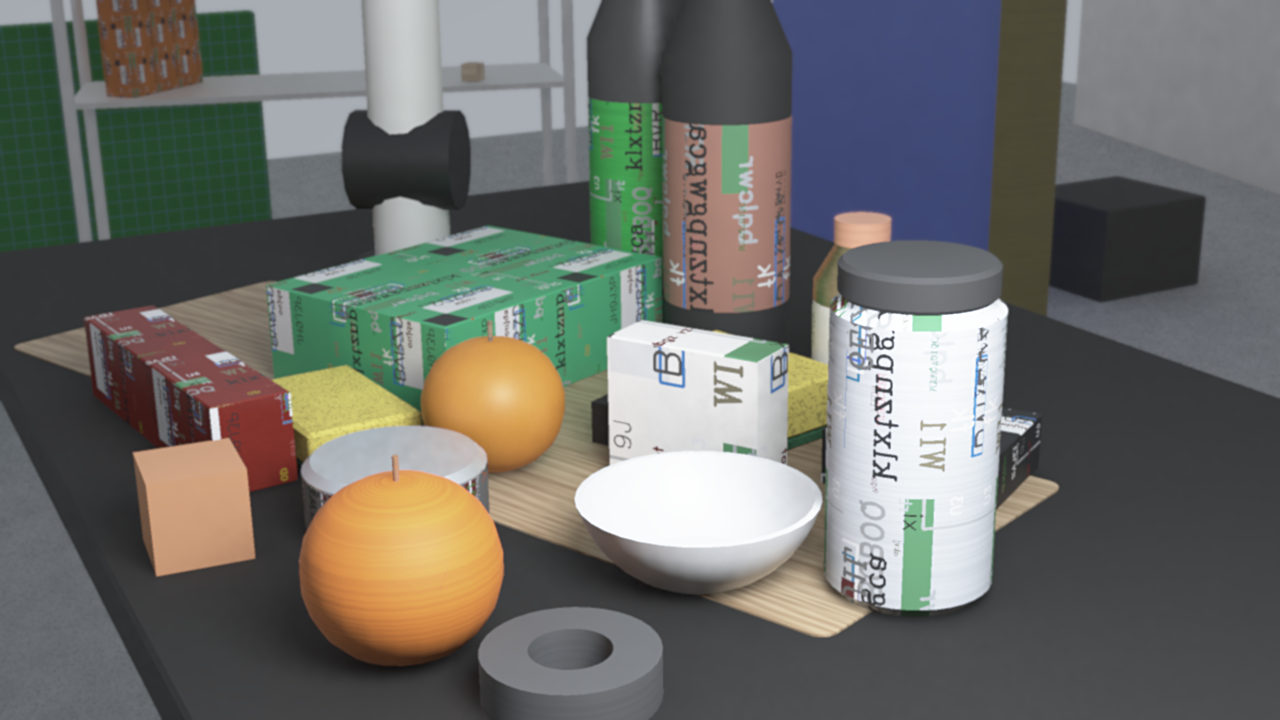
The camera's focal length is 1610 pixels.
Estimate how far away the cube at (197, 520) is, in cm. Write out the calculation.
Real span ≈ 5.7 cm
Edge pixels: (186, 445), (204, 567)
Apparent span = √((204 − 186)² + (567 − 445)²) = 123 px
Distance from the camera = focal length × real span ÷ apparent span = 1610 × 5.7 ÷ 123 = 74.6 cm
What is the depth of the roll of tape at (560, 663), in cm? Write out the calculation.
Real span ≈ 6.7 cm
Edge pixels: (479, 663), (662, 663)
Apparent span = 662 − 479 = 183 px
Distance from the camera = focal length × real span ÷ apparent span = 1610 × 6.7 ÷ 183 = 58.9 cm
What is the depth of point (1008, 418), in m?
0.80
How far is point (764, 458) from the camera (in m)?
0.76
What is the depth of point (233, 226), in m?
1.35
